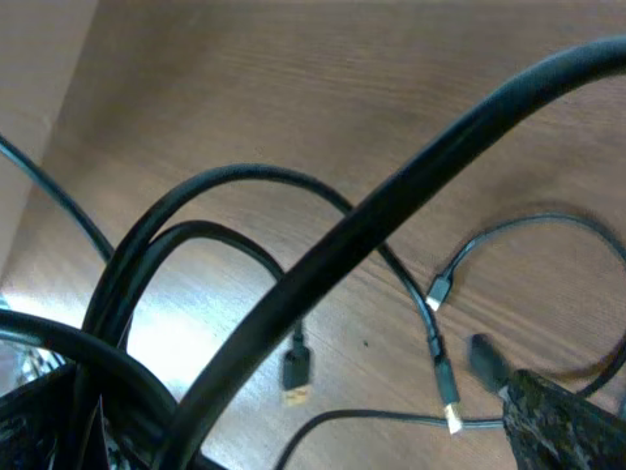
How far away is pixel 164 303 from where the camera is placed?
0.560m

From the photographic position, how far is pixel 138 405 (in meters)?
0.092

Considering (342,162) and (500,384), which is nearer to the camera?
(500,384)

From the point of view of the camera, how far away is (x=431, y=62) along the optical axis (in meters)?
0.397

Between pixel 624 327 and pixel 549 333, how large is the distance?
43 millimetres

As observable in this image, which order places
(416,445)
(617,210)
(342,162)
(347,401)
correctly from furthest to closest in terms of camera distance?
(342,162)
(347,401)
(416,445)
(617,210)

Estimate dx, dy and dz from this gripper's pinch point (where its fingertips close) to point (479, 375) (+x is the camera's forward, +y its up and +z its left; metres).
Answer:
(0.228, -0.071, -0.129)

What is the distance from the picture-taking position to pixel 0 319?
0.094 m

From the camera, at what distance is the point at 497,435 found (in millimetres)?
309

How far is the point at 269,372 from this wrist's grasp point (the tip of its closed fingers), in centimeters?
36.3

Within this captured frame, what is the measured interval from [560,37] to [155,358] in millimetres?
555

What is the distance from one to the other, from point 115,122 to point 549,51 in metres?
0.666

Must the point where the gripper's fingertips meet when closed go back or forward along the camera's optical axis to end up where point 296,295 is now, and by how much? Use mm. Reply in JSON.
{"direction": "back", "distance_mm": 22}

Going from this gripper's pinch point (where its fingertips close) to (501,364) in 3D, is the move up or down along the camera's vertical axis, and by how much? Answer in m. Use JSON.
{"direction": "down", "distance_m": 0.061}

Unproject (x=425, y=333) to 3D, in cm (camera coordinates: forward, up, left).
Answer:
(35.2, -8.1, -9.3)

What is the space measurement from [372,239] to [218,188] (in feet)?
1.592

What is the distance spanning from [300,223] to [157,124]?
13.53 inches

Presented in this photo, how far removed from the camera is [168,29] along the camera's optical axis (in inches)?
26.97

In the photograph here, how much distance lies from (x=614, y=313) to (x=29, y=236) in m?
0.982

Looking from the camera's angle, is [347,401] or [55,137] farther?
[55,137]

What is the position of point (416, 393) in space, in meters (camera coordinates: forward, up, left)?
(0.348, -0.130, -0.085)

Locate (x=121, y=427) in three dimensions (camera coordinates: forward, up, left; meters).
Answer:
(0.092, -0.043, 0.042)

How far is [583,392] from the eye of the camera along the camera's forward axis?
285 millimetres

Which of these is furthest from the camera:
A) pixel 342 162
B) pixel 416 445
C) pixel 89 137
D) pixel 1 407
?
pixel 89 137

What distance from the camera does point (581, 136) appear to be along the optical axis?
1.029 ft

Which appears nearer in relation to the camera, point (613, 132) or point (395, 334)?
point (613, 132)

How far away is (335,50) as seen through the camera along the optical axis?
46.7 centimetres
